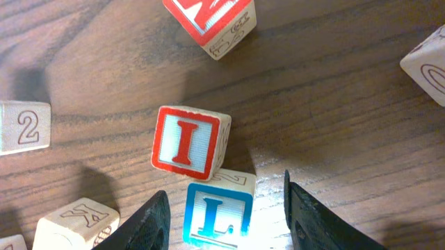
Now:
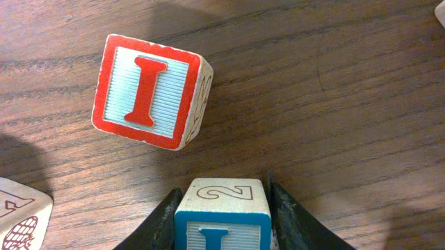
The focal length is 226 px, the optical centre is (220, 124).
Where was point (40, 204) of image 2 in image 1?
[112, 217]
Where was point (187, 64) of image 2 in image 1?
[211, 124]
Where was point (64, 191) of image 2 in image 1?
[127, 208]
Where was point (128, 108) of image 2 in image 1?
[174, 153]
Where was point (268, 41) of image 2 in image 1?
[270, 93]
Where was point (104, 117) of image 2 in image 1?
[159, 159]
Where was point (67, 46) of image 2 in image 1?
[128, 104]
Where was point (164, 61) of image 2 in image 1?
[196, 122]
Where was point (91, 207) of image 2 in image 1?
hidden
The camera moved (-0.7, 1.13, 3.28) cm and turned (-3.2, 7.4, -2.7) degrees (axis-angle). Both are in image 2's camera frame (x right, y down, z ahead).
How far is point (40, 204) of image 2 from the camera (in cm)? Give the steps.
Match in image 1: (112, 217)
Lens distortion: small
Corrected for the turn = (112, 217) rotated by (3.2, -7.4, 2.7) degrees = (72, 203)
Disparity in x = 72 - 40 = 32 px
Pixels from centre = 72 - 220 = -148 px
Depth = (focal length * move right - pixels from centre * move ahead) / disparity = (226 * (-0.7) - (-148) * 3.28) / 32 = (-158.2 - (-485.44)) / 32 = 327.24 / 32 = 10.2 cm
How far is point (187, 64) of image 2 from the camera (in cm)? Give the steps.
Match in image 1: (211, 124)
Lens distortion: small
Corrected for the turn = (211, 124) rotated by (3.2, -7.4, 2.7) degrees = (182, 110)
Disparity in y = 110 - 64 = 46 px
Pixels from centre = 110 - 124 = -14 px
Depth = (focal length * move down - pixels from centre * move ahead) / disparity = (226 * 1.13 - (-14) * 3.28) / 46 = (255.38 - (-45.92)) / 46 = 301.3 / 46 = 6.5 cm
